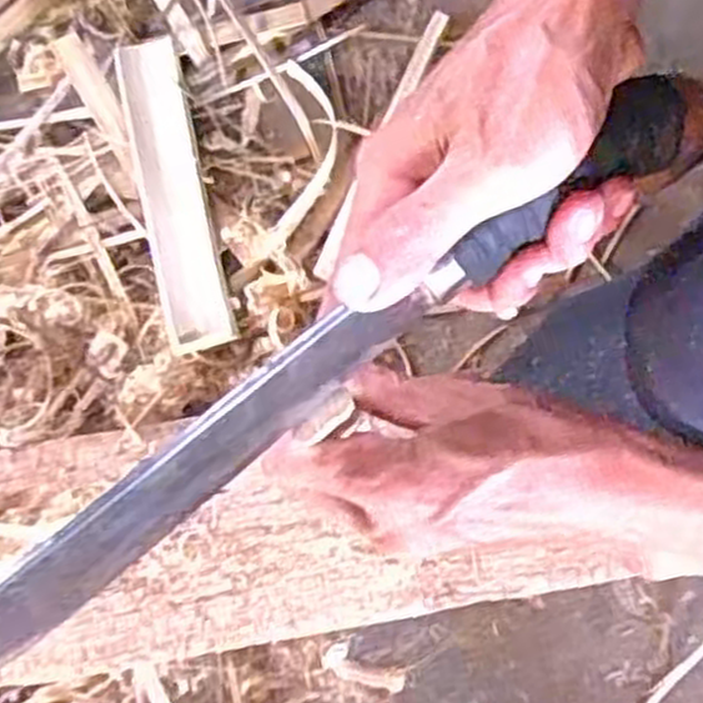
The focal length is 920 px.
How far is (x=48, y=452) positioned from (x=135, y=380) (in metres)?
0.058

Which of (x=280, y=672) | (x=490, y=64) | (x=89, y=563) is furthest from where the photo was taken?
(x=280, y=672)

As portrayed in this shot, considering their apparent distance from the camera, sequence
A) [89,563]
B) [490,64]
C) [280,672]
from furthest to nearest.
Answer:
1. [280,672]
2. [89,563]
3. [490,64]

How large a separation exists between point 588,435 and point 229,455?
123mm

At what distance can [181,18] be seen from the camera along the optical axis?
56.0 cm

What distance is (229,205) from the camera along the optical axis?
55.1 centimetres

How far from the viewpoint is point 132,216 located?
1.816 ft

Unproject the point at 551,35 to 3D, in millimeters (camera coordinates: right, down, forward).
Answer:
(58, -92, 257)

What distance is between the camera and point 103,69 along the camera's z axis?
1.861 ft

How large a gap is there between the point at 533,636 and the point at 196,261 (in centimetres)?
28.8

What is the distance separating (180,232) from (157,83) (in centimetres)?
9.4

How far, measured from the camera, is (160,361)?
0.535 m

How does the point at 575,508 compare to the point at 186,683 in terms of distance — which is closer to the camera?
the point at 575,508

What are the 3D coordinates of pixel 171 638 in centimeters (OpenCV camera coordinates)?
(-9.0, 14.3, 49.3)

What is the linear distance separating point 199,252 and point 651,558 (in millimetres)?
316

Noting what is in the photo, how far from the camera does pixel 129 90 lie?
551mm

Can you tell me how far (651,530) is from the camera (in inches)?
12.77

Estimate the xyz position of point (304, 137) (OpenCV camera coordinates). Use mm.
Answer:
(-29, -132, 560)

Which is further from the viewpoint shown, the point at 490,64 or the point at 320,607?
the point at 320,607

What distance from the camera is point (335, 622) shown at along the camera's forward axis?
1.618ft

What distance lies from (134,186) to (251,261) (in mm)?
90

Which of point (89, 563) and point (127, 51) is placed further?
point (127, 51)

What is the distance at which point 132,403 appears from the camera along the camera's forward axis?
0.520 meters
